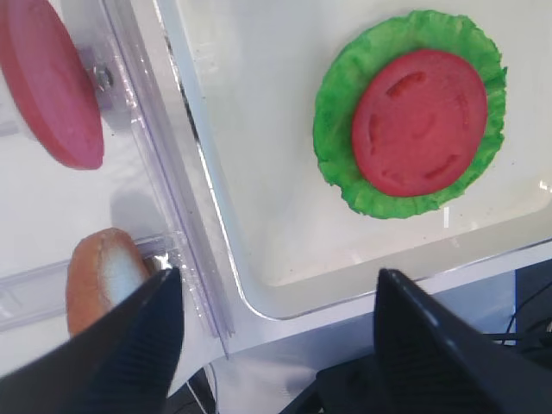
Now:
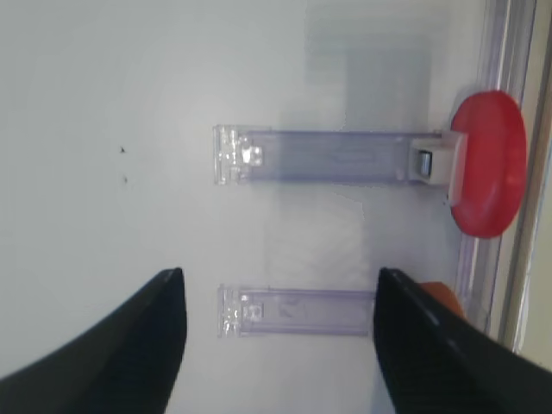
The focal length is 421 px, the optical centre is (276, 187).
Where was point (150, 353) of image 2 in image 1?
on the gripper
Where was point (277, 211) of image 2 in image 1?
out of view
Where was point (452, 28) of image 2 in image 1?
out of view
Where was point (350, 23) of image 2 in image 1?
out of view
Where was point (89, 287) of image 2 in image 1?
out of view
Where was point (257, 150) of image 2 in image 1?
out of view
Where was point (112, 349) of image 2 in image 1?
on the gripper
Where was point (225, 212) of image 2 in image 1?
out of view
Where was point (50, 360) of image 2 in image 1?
on the gripper
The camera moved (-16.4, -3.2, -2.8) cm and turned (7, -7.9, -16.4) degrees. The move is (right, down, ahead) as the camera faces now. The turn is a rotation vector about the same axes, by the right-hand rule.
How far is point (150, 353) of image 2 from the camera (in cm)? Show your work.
In image 1: it moves with the camera, so can't triangulate
Depth ≈ 9.2 cm
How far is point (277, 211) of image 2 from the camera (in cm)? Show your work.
In image 1: out of view, so can't triangulate
Depth ≈ 28.8 cm
